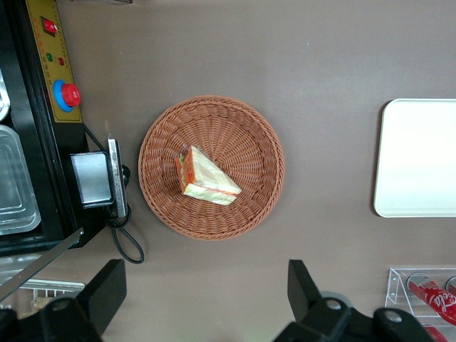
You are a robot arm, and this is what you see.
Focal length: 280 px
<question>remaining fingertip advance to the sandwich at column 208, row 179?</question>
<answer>approx. 13 inches</answer>
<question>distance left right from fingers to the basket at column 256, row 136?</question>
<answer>3 inches right</answer>
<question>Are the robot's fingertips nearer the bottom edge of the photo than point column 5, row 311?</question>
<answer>no</answer>
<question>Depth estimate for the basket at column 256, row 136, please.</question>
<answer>approx. 23 inches</answer>
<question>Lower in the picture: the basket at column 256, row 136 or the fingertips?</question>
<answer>the fingertips</answer>
